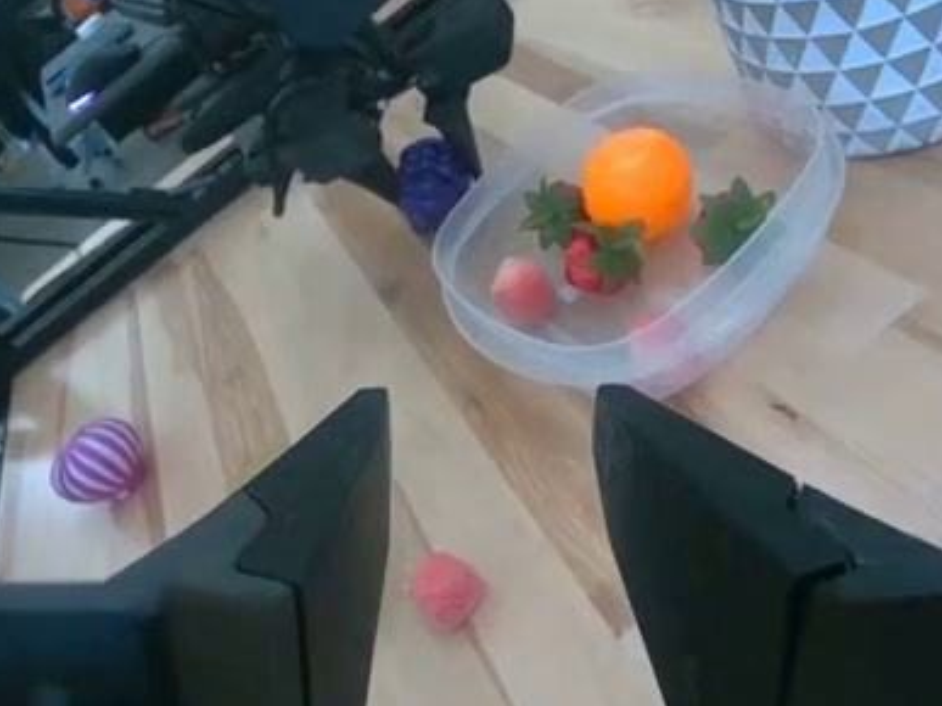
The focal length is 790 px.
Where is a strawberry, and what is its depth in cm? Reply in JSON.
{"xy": [602, 261], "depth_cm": 37.4}
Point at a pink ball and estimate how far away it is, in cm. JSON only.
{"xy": [101, 466], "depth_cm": 47.5}
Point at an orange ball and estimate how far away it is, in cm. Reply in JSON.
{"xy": [636, 166], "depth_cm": 37.5}
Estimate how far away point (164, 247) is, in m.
0.73
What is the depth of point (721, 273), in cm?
30.2
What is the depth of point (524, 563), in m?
0.32
